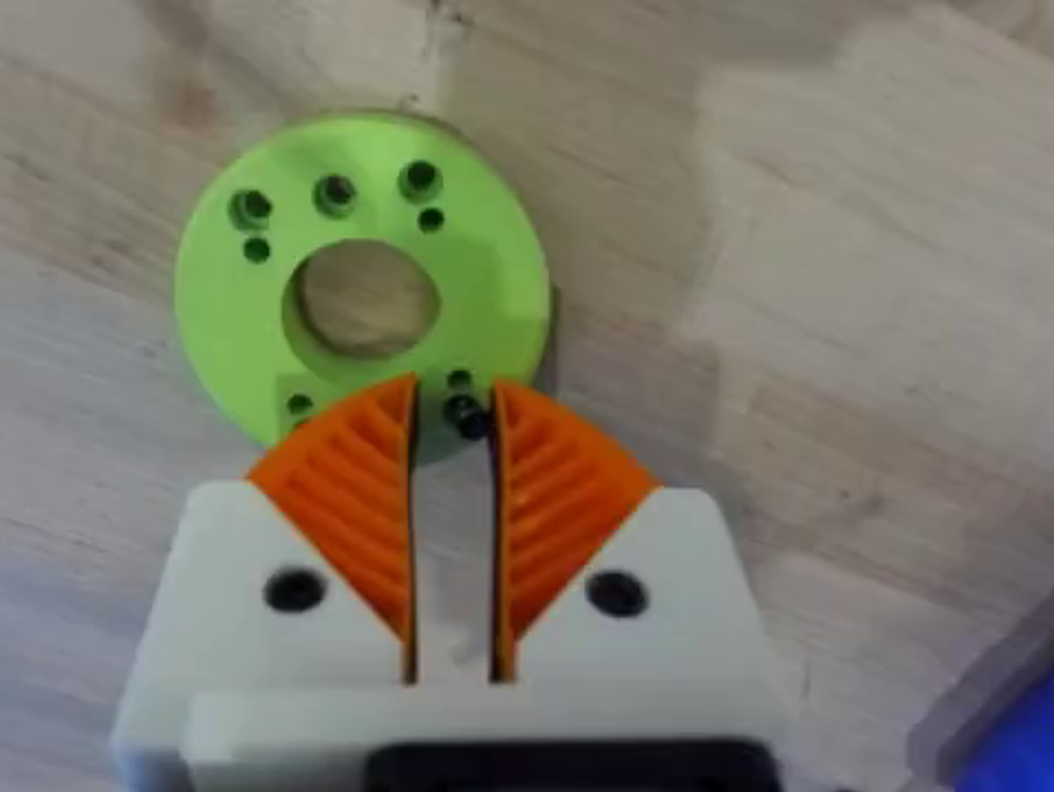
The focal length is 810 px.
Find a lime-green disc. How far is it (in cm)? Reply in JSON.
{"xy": [364, 175], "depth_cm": 17.8}
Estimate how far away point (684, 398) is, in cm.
22.2
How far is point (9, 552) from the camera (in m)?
0.244
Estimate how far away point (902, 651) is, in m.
0.260
